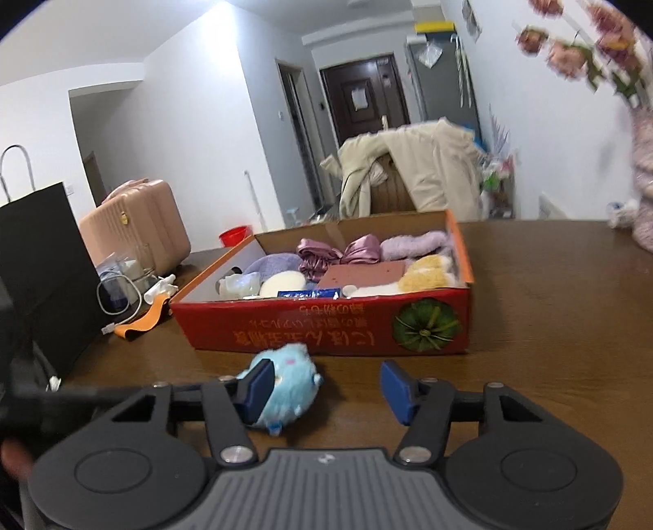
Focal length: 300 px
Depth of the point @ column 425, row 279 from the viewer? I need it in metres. 0.27
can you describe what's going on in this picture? a dark wooden table holds a red cardboard box full of soft and small items, with a little plush toy in front of it. there's a black bag and a small pink case on the left, and a vase of flowers on the right. behind the table is a white-walled room with a jacket draped over a chair and a dark door.
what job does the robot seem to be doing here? probably packing or sorting items with the box
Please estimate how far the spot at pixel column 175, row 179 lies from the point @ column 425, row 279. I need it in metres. 3.50
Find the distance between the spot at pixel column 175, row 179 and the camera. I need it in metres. 2.96
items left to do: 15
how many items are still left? 15 items
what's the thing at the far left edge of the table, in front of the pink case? a black paper bag
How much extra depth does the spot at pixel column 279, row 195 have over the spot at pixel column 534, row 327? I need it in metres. 2.57
